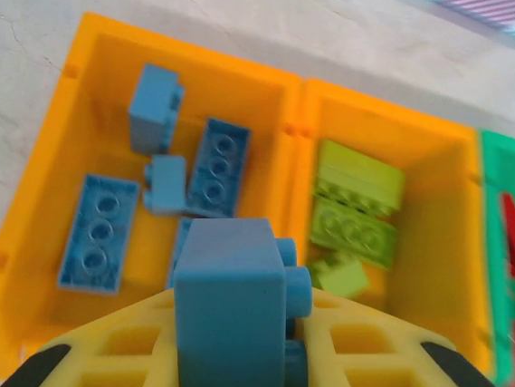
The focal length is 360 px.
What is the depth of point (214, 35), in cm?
28.3
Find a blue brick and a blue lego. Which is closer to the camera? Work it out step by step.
Blue brick: at (92, 265), depth ≈ 19.7 cm
Blue lego: at (223, 151), depth ≈ 23.6 cm
Depths: 19.7 < 23.6
Closer to the camera: blue brick
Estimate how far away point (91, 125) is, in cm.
20.3
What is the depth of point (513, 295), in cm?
27.8
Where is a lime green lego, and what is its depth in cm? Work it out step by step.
Location: (356, 179)
Edge pixels: (348, 205), (367, 156)
Size in the image = √((367 − 348)² + (205 − 156)²) = 53 px
Physical size ≈ 3.7 cm
Depth = focal length × physical size ÷ size in the image = 360 × 3.7 ÷ 53 = 25.1 cm
